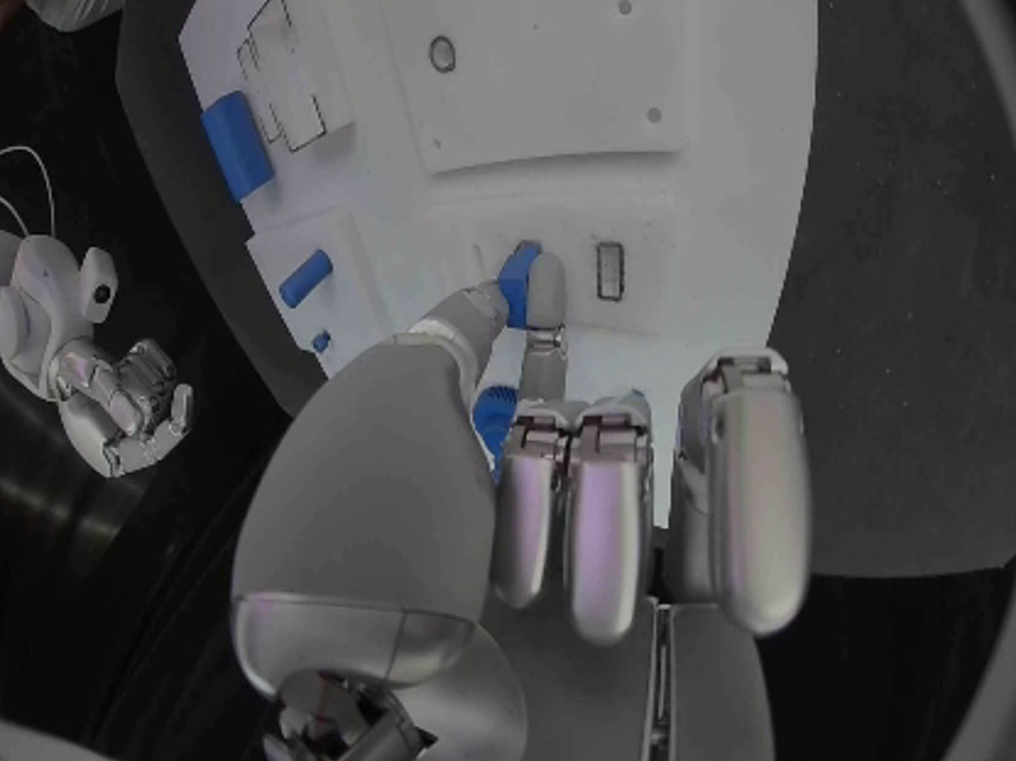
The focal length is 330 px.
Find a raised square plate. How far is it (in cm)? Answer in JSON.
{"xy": [530, 3], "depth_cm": 8.6}
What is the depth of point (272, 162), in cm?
19.7
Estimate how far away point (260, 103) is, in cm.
15.6
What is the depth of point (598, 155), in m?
0.114
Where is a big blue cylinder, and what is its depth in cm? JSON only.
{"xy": [231, 148], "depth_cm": 16.9}
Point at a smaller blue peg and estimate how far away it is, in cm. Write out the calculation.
Pixel: (307, 280)
Opposite edges: (282, 299), (329, 256)
Size in pixels = sqrt((329 - 282)^2 + (299 - 256)^2) = 64 px
Real size ≈ 3.8 cm
Depth = focal length * real size / size in pixels = 330 * 3.8 / 64 = 19.6 cm
